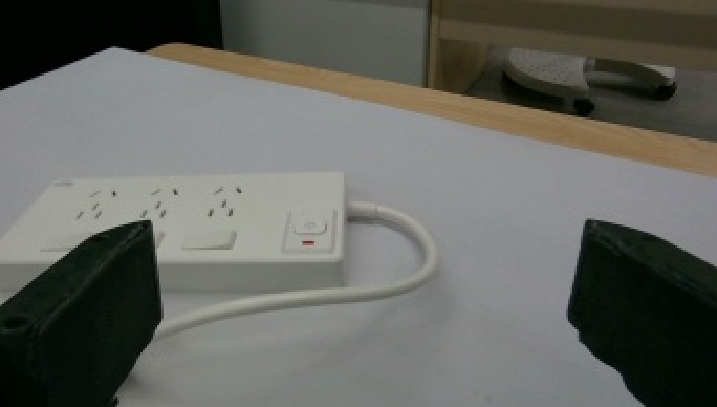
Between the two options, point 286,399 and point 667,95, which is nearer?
point 286,399

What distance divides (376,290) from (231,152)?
228mm

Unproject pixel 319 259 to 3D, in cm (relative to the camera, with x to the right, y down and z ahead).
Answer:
(-2.1, 3.0, 24.5)

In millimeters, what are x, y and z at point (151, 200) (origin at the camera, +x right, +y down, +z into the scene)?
(-136, -2, 290)

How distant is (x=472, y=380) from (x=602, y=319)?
0.139m

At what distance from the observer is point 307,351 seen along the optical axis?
22.6 cm

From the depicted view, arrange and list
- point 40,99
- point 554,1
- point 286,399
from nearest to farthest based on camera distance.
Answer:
point 286,399 < point 40,99 < point 554,1

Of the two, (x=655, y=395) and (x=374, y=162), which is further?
(x=374, y=162)

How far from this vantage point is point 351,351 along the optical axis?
0.225 metres

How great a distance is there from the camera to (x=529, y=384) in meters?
0.210

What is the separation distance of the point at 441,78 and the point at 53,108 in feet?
4.337

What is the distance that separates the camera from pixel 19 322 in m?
0.056

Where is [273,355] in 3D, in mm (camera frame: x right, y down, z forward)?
(-42, 76, 224)

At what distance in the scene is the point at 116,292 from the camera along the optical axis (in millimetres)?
72

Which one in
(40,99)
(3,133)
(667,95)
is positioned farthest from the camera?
(667,95)

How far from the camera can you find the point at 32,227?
0.892ft

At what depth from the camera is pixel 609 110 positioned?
67.21 inches

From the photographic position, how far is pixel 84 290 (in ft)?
0.209

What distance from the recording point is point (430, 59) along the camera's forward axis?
4.961 feet

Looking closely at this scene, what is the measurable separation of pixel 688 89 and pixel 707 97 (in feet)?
0.256

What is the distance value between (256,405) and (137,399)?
57mm

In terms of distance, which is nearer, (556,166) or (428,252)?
(428,252)
